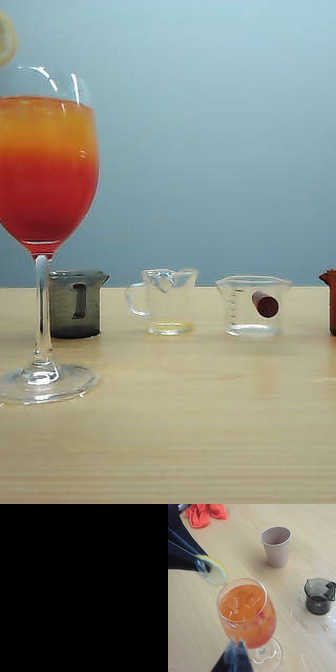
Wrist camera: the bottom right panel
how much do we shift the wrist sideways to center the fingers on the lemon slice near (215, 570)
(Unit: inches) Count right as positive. -1.5
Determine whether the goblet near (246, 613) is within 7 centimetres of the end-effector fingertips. No.
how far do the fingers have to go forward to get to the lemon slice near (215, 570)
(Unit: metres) 0.123
